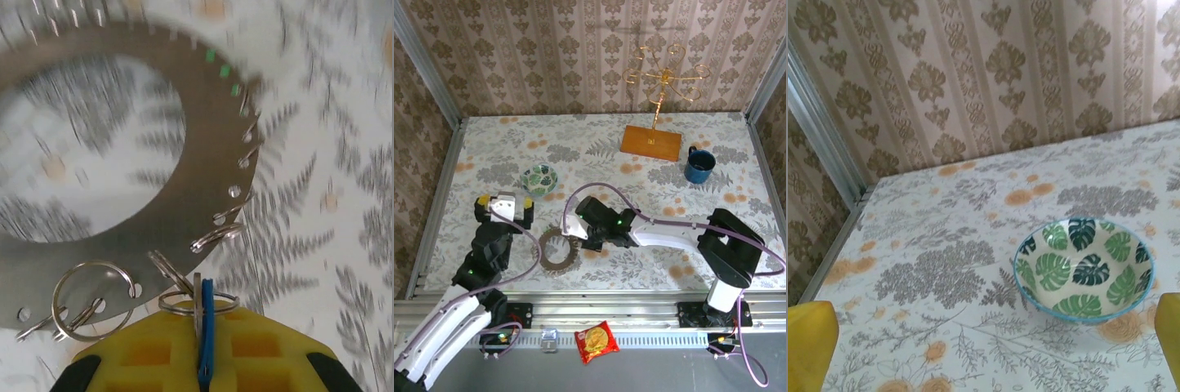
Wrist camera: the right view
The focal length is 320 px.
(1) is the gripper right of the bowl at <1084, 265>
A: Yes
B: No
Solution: B
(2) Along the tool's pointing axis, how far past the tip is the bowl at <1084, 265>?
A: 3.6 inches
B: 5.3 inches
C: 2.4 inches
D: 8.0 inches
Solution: D
